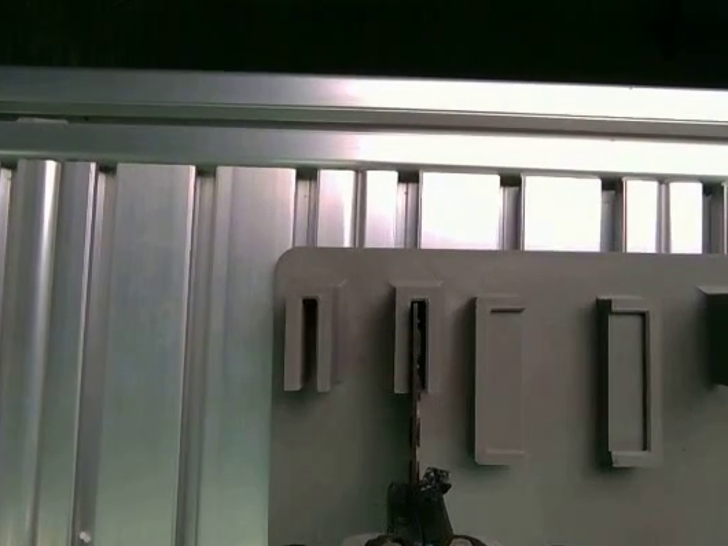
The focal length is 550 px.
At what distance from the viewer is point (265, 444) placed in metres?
0.205

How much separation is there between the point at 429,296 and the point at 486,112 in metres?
0.076

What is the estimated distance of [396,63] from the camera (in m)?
0.978

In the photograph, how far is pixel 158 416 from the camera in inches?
8.21

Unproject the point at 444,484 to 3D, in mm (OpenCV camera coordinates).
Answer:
(24, 64, 164)

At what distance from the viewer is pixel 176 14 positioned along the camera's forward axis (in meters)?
1.001

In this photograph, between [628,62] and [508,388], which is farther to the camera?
[628,62]

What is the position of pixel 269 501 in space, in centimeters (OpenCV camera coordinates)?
(-3.5, 8.4, 20.1)

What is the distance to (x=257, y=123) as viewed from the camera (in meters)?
0.214

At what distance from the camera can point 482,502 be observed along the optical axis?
0.198 m

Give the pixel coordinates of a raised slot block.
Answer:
[419, 295]

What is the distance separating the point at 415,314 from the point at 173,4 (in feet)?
3.400

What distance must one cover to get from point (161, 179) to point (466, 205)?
119 millimetres

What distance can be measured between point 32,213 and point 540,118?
20.2cm

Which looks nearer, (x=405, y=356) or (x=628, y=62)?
(x=405, y=356)

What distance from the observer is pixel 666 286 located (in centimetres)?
19.9

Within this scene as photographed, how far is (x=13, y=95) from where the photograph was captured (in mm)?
213

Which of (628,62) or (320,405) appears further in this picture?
(628,62)
